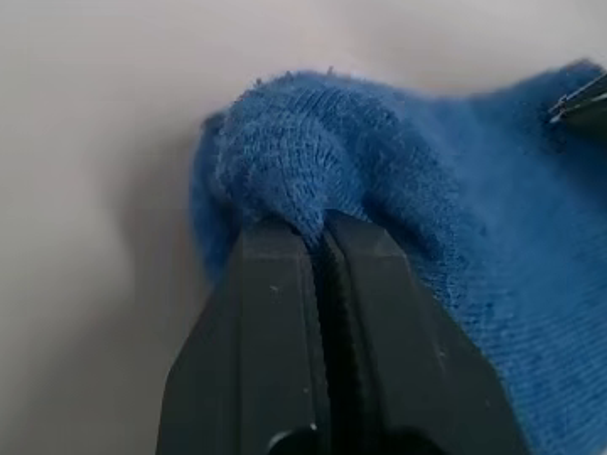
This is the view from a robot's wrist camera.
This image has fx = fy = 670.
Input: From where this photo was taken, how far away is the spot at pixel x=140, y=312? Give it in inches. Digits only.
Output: 4.0
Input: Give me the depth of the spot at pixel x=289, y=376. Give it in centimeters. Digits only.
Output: 6.3
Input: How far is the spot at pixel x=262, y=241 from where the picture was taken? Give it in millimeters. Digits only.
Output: 85
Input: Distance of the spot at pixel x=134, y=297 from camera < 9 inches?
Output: Yes
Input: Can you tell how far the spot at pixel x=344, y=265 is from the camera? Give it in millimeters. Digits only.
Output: 79
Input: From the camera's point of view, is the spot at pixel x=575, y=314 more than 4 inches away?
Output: Yes
